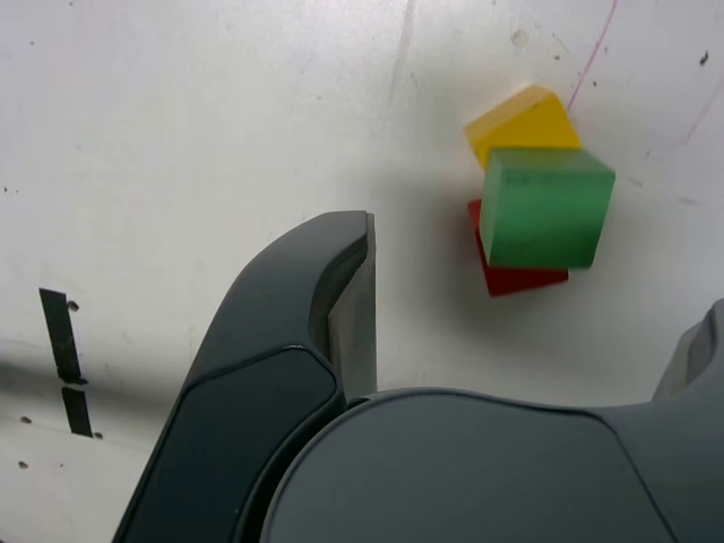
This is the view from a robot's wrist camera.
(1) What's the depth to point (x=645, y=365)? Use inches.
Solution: 11.3 inches
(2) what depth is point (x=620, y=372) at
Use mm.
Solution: 293 millimeters
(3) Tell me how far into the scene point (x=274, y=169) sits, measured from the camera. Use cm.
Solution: 25.5 centimeters
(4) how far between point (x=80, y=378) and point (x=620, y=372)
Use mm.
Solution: 411 millimeters
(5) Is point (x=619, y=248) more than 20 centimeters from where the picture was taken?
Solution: yes
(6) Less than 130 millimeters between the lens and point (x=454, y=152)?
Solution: no
